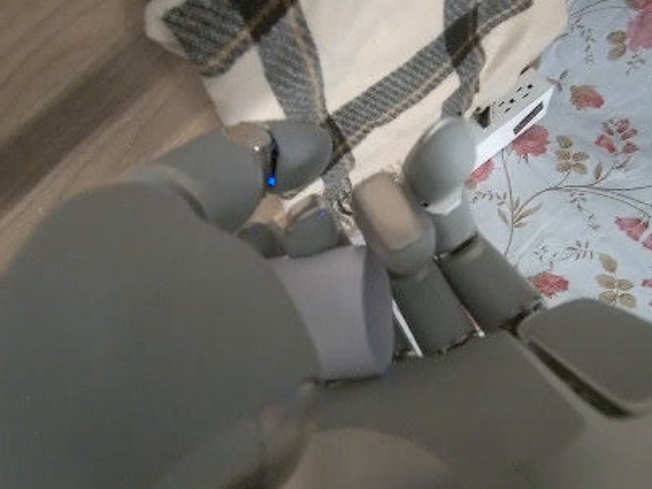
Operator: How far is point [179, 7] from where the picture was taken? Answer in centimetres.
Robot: 20.1cm
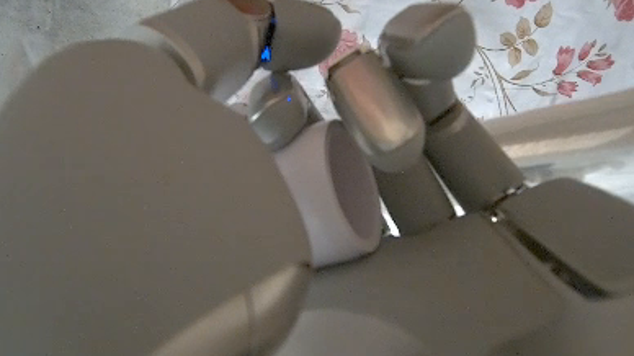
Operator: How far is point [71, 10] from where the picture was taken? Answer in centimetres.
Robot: 74.7cm
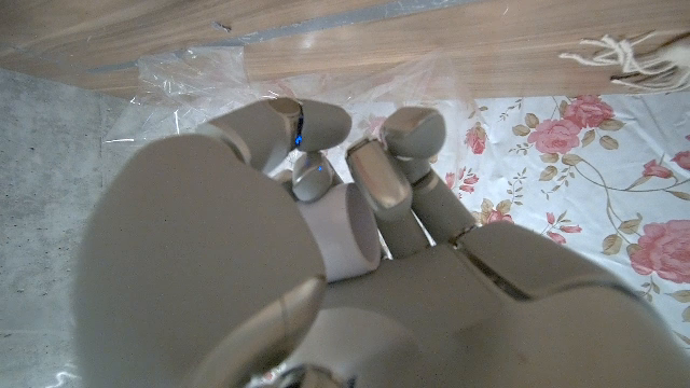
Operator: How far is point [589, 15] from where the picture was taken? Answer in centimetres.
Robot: 19.7cm
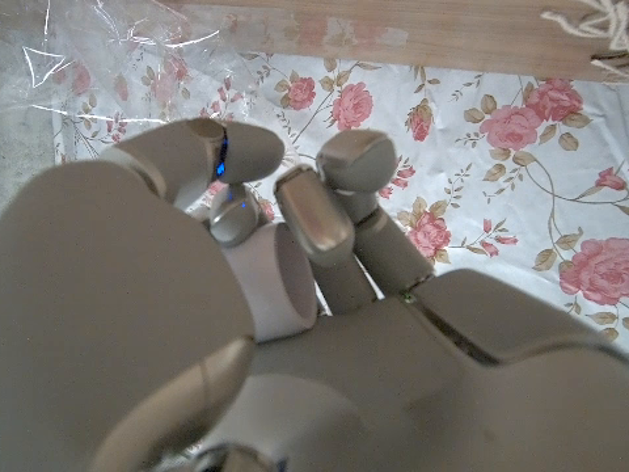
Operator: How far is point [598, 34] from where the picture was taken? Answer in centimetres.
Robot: 28.6cm
